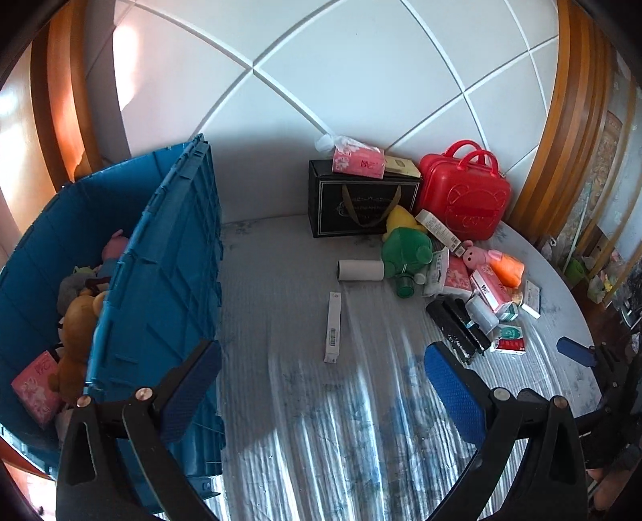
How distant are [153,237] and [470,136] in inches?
35.04

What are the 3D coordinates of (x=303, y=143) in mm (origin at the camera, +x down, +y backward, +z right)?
(-334, -583, -44)

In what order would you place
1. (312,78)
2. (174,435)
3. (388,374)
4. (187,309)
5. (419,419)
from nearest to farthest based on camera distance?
(174,435), (187,309), (419,419), (388,374), (312,78)

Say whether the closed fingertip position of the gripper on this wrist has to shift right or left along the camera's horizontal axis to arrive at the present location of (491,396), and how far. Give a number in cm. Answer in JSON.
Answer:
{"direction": "right", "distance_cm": 6.1}

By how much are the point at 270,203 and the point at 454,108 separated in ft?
2.119

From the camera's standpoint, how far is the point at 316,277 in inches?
22.30

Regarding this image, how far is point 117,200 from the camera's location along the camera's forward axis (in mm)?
429

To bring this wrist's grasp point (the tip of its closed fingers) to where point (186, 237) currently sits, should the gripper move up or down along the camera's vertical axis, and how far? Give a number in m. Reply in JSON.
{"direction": "up", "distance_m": 0.076}

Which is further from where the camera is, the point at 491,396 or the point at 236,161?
the point at 236,161

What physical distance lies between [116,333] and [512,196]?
129.0 cm

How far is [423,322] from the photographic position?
487 mm

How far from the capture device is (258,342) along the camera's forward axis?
447 millimetres

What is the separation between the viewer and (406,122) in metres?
0.576

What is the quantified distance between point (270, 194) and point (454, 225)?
20.82 inches

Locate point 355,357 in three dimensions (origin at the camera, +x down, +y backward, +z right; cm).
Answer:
(16.0, -43.3, 6.5)

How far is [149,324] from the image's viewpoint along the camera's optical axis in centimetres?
15.6

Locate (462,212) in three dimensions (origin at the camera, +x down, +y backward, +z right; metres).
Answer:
(-0.161, -0.583, 0.391)

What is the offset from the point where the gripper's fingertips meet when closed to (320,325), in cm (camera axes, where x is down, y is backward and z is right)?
(7.3, -34.9, 0.0)

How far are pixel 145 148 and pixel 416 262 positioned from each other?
744 millimetres

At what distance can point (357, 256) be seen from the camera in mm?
619

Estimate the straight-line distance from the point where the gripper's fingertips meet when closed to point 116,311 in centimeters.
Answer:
14.7

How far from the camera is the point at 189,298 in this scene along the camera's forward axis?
25.3 centimetres

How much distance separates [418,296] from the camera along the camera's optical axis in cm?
53.5

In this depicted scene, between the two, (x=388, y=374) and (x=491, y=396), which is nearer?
(x=491, y=396)

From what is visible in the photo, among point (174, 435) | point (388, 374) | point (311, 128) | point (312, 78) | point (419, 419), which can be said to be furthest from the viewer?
point (311, 128)

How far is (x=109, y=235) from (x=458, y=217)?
95.4 centimetres
